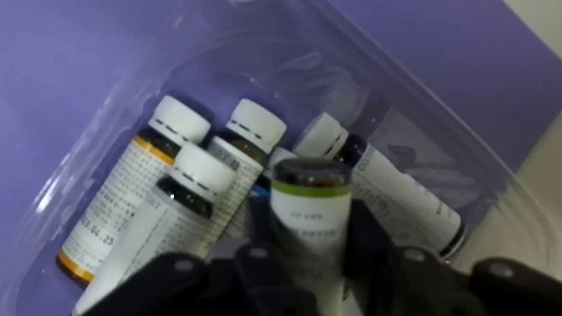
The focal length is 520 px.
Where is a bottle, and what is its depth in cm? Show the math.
Pixel: (175, 128)
Opposite edges: (67, 273), (190, 108)
Size in pixels = sqrt((190 - 67)**2 + (273 - 108)**2) = 206 px
Physical size ~ 7.7 cm
Depth = focal length * physical size / size in pixels = 520 * 7.7 / 206 = 19.4 cm
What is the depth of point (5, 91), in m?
0.198
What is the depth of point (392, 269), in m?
0.126
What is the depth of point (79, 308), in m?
0.186
